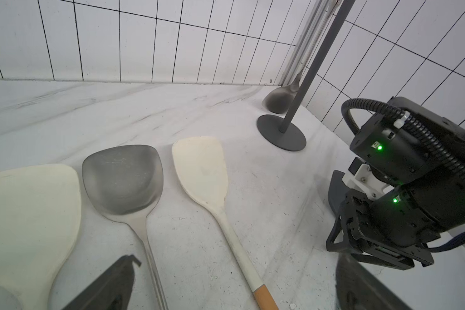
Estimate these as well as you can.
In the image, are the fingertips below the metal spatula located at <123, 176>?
Yes.
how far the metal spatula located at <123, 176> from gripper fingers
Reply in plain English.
Distance from the fingertips to the metal spatula located at <123, 176>: 23.1 centimeters.
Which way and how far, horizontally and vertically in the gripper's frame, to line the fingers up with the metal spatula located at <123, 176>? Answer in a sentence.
The gripper should go 13.7 centimeters to the left and 7.5 centimeters down.
